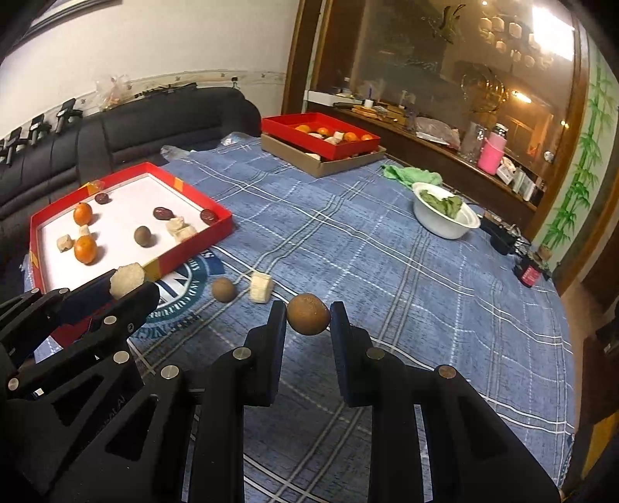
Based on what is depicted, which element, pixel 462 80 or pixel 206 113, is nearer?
pixel 462 80

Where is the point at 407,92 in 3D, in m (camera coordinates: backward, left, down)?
(-0.879, -0.484, -0.769)

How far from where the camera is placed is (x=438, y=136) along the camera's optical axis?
0.831 m

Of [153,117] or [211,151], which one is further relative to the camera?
[153,117]

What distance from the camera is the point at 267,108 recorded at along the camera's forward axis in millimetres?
1469

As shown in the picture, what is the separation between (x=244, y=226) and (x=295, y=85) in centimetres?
138.0

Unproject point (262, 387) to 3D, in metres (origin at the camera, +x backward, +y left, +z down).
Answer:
(-0.064, 0.014, 0.042)

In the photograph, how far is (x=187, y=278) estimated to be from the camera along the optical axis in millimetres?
236

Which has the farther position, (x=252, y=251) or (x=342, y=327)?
(x=252, y=251)

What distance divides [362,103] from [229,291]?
1182 mm

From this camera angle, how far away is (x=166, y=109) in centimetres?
91.4

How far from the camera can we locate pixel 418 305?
25.6cm

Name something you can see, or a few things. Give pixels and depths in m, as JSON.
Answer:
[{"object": "pale chunk", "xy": [260, 286], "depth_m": 0.217}, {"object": "loose brown fruit", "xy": [224, 289], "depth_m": 0.215}, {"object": "green cloth", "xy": [410, 174], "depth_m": 0.545}, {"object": "round brown fruit", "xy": [308, 312], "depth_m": 0.108}, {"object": "white bowl", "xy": [445, 222], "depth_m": 0.351}]

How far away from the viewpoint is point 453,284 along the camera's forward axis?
0.295 metres

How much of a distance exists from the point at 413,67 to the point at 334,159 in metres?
0.860

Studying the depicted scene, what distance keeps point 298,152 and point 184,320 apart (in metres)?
0.407

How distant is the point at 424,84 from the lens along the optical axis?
0.789 metres

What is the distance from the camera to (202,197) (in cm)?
31.3
